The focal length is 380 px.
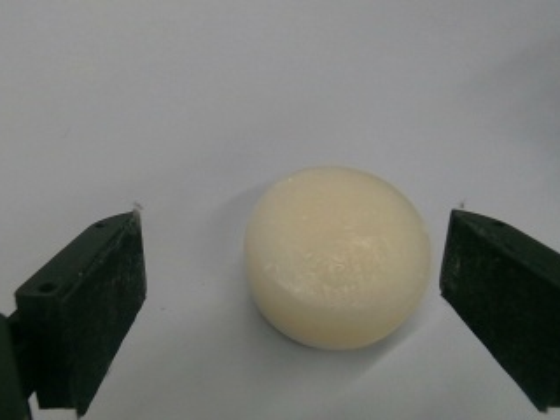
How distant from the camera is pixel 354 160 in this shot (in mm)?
196

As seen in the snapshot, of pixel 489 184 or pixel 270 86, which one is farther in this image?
pixel 270 86

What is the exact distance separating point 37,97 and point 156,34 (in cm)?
8.6

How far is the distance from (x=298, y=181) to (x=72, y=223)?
10.3 centimetres

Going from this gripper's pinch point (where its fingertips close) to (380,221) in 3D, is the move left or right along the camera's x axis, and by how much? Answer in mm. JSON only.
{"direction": "right", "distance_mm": 33}

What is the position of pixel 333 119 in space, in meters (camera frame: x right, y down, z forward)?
(0.029, -0.050, 0.211)

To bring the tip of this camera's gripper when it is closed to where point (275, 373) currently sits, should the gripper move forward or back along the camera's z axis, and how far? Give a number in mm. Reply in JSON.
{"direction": "forward", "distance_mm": 24}

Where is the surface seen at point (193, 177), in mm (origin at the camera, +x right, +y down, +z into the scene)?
(-42, -16, 183)

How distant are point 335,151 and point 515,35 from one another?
0.173 m

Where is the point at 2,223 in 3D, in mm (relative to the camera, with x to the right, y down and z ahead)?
(-124, 6, 161)

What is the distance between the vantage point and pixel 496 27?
0.272 meters

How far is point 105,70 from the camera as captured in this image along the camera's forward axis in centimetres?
22.1

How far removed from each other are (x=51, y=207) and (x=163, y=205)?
0.169 feet

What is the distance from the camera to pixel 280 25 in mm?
257

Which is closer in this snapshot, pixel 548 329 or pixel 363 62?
pixel 548 329

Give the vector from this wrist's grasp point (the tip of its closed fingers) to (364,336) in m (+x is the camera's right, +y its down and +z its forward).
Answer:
(0.026, 0.033, 0.011)

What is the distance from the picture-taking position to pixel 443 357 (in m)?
0.145

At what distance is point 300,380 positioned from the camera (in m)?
0.137

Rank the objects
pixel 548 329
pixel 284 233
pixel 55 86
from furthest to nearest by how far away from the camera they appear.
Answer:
pixel 55 86
pixel 284 233
pixel 548 329

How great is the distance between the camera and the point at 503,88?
23.6 cm

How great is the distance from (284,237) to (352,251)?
2.3 centimetres

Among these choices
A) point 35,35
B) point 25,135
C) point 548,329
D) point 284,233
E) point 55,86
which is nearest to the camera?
point 548,329

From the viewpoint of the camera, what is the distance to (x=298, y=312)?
0.396 ft

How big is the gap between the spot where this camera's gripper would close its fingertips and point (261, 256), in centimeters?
1.7

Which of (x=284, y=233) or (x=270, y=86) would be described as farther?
(x=270, y=86)

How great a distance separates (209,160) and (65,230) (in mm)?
74

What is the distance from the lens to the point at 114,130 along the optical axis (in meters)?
0.196
